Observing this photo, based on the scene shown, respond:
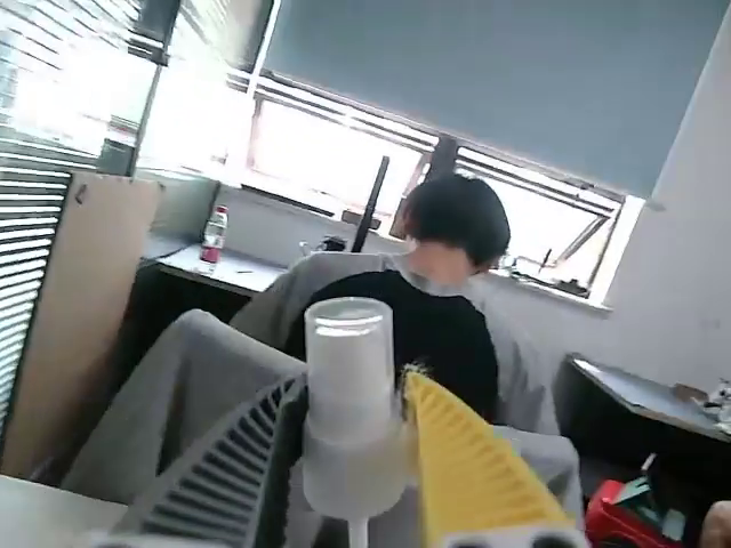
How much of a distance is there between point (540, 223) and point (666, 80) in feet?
2.562

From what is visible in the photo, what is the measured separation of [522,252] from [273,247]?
3.814 feet

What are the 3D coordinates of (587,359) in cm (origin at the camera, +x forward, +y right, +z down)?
(246.1, 105.3, 39.2)

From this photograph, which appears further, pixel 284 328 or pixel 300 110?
pixel 300 110

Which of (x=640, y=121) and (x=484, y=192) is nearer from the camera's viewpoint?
(x=484, y=192)

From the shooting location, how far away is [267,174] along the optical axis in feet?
7.709

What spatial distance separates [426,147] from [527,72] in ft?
1.684

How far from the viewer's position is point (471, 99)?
2.186 m

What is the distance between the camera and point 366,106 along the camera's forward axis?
220.8 cm

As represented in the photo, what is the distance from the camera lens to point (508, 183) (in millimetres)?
2343

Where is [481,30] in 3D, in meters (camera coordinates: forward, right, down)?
(2.136, 0.476, -1.016)

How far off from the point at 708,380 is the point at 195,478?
303.7cm

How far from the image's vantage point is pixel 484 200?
85.3cm

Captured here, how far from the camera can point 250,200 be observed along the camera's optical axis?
2.347 metres

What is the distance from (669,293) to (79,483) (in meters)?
2.574

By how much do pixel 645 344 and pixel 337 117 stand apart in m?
1.814

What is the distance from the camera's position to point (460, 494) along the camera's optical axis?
0.084 meters

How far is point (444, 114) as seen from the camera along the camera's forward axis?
7.214 ft

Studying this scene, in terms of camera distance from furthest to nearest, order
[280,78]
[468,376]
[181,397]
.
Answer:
1. [280,78]
2. [468,376]
3. [181,397]

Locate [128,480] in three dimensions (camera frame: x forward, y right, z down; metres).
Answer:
(0.592, -0.271, 0.232)

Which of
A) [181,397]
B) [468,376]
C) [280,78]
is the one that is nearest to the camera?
[181,397]

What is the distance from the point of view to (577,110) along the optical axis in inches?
87.03

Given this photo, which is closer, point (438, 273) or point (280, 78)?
point (438, 273)
